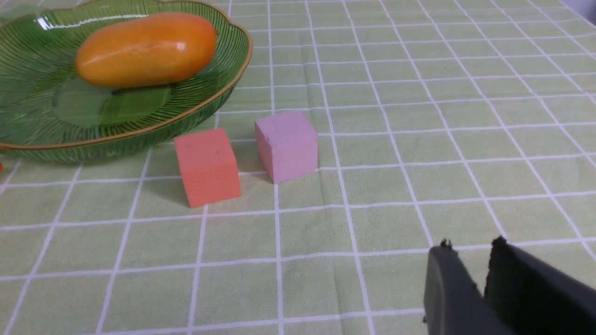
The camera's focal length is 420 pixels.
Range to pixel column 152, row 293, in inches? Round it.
10
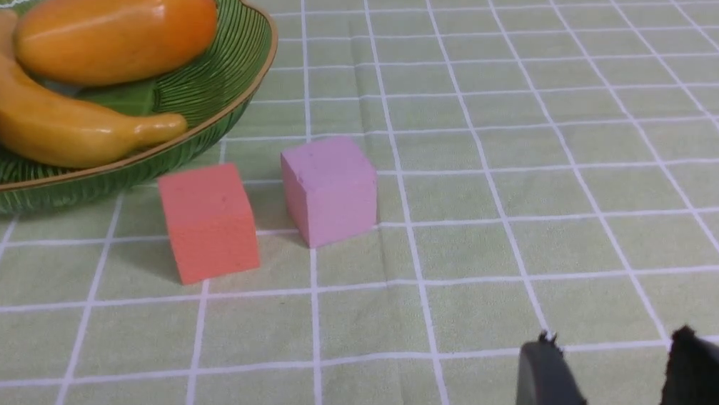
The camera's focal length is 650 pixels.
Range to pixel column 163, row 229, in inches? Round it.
12
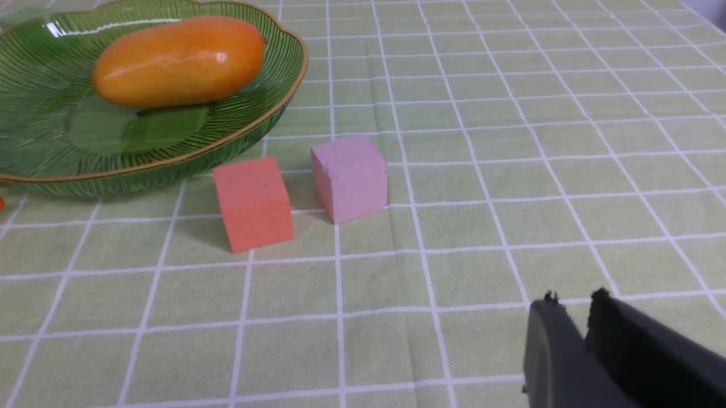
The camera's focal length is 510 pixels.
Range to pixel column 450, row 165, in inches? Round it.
14
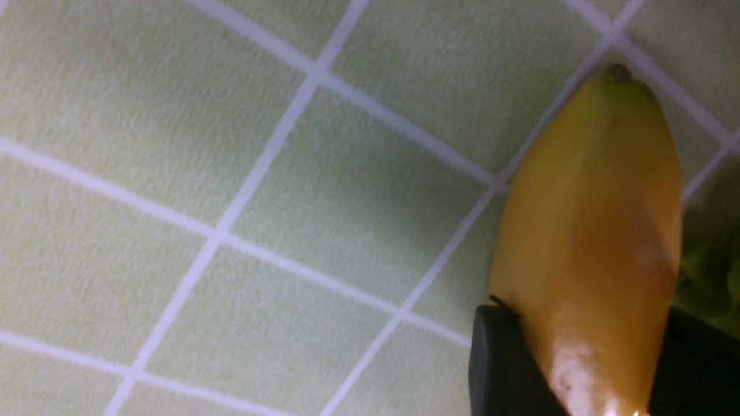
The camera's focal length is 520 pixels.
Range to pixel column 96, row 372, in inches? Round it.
4
